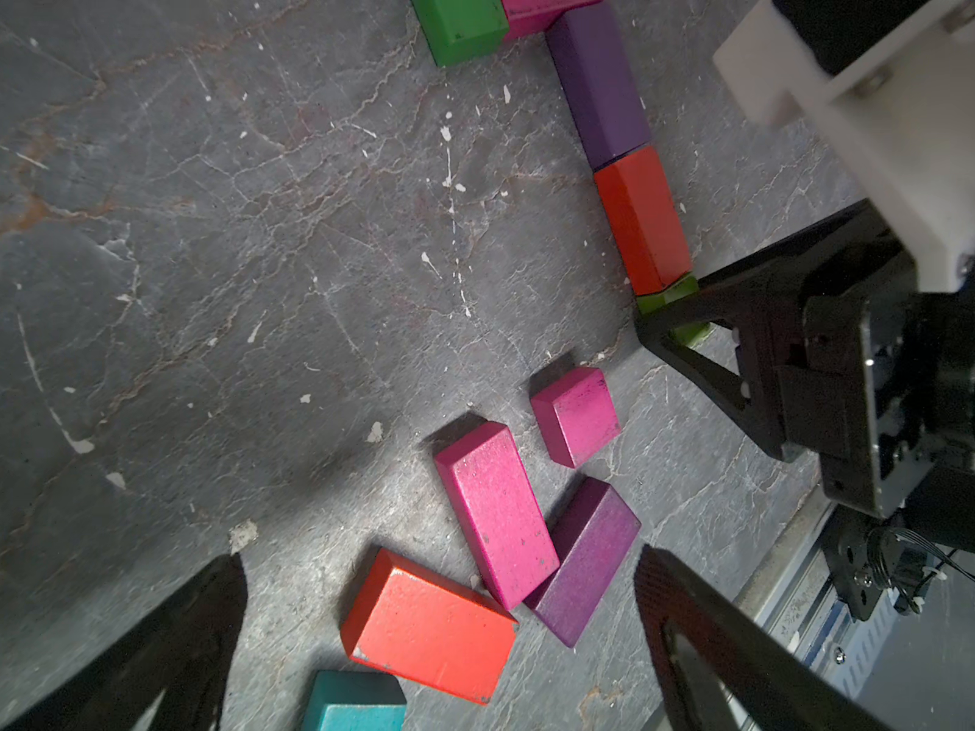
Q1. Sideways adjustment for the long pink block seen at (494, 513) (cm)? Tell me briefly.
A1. Should be 2.0 cm right.

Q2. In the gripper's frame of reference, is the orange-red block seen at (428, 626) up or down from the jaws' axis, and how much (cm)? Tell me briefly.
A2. Go 5.7 cm down.

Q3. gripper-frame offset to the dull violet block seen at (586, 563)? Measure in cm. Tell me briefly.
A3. Move 6.2 cm right, 6.7 cm down and 5.5 cm forward.

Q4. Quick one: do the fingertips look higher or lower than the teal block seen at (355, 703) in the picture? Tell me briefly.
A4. The fingertips are higher in the picture.

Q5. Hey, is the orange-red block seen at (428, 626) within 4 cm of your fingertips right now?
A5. No.

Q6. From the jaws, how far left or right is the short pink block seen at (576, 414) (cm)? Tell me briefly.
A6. Best guess: 5.6 cm right.

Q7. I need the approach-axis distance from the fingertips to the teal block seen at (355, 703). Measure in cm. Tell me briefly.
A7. Estimated 0.7 cm.

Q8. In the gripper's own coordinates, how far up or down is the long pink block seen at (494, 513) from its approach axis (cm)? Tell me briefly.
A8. Go 3.3 cm down.

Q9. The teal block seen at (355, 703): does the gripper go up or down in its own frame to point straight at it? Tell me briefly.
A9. You'd move down.

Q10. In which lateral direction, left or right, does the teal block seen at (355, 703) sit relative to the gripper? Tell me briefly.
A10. Left.

